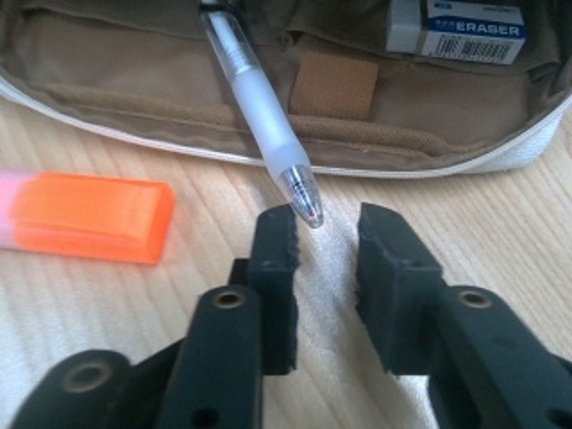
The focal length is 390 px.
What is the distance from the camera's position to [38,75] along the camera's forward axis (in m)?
0.143

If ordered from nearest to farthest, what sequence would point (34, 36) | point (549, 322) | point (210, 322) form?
point (210, 322)
point (549, 322)
point (34, 36)

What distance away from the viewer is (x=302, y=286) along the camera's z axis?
108mm

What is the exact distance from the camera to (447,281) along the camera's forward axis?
0.105 meters

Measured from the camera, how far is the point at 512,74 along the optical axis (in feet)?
0.417

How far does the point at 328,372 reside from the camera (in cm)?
9.8

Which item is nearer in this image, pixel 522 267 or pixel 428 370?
pixel 428 370

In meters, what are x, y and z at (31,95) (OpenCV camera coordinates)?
(-0.086, -0.040, 0.132)

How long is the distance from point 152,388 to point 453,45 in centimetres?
13.1

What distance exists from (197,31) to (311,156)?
0.071 meters

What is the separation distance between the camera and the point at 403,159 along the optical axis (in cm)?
11.6

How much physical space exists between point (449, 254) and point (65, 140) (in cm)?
13.2

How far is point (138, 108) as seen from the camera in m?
0.132

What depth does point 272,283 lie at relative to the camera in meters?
0.072

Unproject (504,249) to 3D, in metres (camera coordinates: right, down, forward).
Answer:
(0.062, 0.010, 0.108)

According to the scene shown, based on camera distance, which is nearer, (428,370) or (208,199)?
(428,370)

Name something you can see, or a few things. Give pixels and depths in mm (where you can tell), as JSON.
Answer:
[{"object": "clear pen", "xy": [260, 88]}, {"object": "eraser", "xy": [456, 27], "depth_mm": 125}]

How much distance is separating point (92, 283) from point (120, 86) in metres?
0.070
